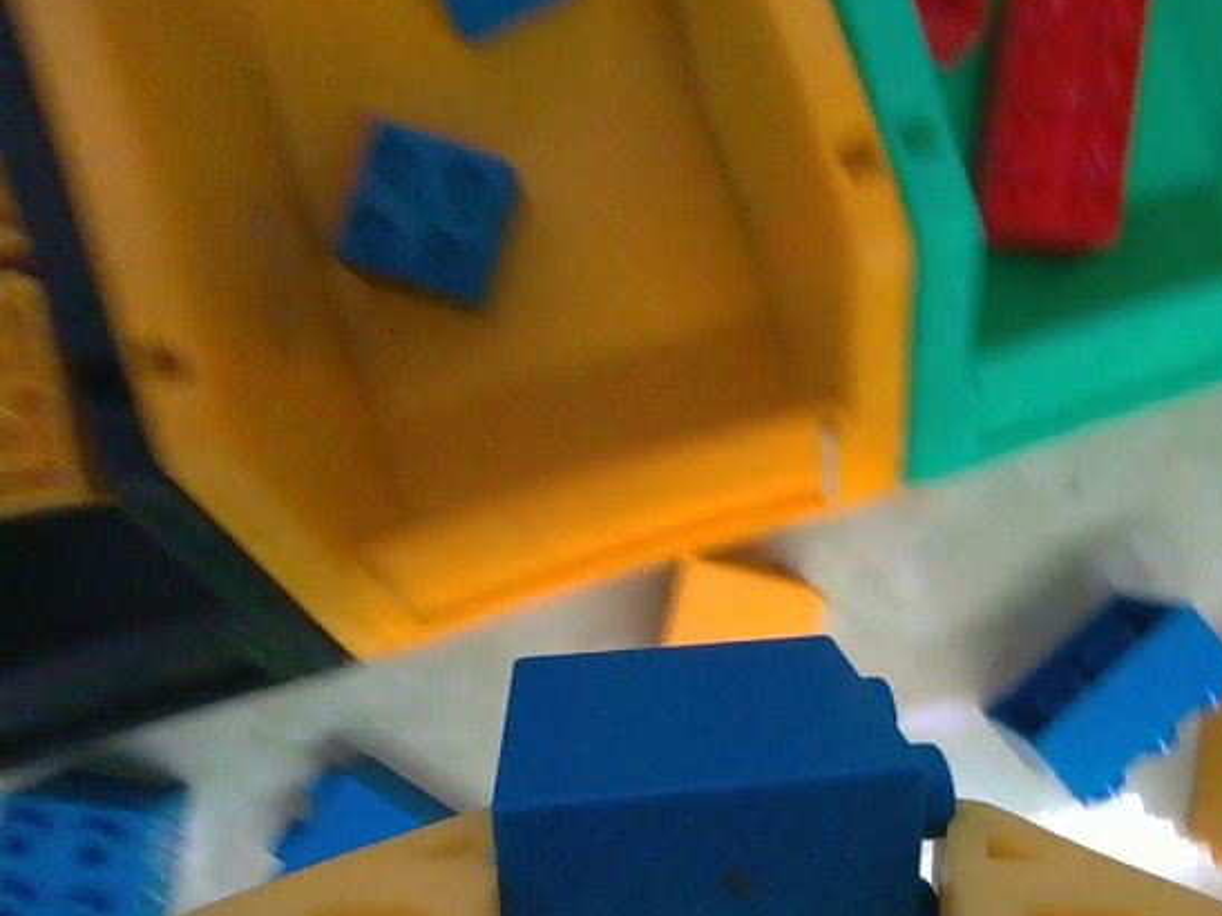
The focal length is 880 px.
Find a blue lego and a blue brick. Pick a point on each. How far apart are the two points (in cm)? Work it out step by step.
Blue lego: pixel (711, 816), depth ≈ 7.8 cm
Blue brick: pixel (430, 217), depth ≈ 19.1 cm
Gap in the image plane ≈ 11.2 cm
Depth gap = 19.1 - 7.8 = 11.3 cm
Straight-line distance = √(gap in the image plane² + depth gap²) = √(11.2² + 11.3²) = 15.9 cm
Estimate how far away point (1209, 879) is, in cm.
22.7
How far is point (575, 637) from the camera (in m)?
0.217
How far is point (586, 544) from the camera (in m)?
0.179
